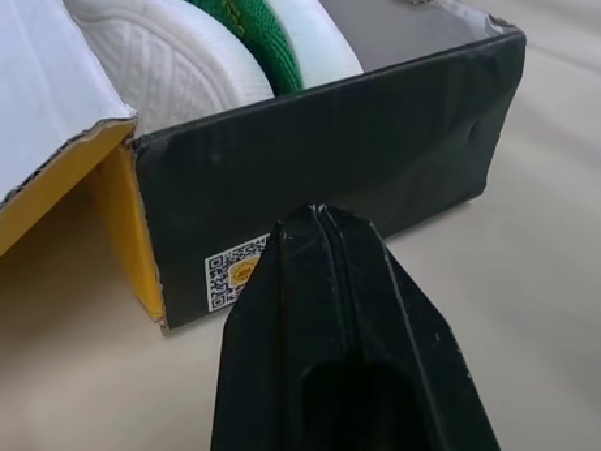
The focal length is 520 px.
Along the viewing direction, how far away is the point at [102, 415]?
Roughly 5.6 inches.

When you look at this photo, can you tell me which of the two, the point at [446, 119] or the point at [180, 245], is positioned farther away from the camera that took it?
The point at [446, 119] is further.

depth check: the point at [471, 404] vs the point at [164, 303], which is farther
The point at [164, 303] is further away.

